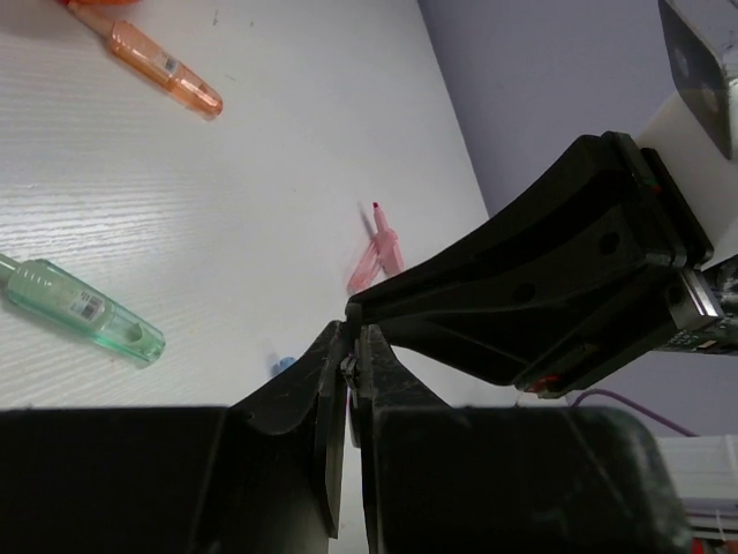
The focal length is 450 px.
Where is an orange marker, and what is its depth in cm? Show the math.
Location: (153, 55)
Edge pixels: (134, 72), (156, 43)
Span in pixels = sqrt((156 - 134)^2 + (72 - 43)^2) = 36 px
True span: about 2.6 cm
Depth = focal length * true span / span in pixels = 450 * 2.6 / 36 = 32.5 cm
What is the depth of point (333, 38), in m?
0.521
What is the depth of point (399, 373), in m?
0.099
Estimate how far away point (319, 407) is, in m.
0.081
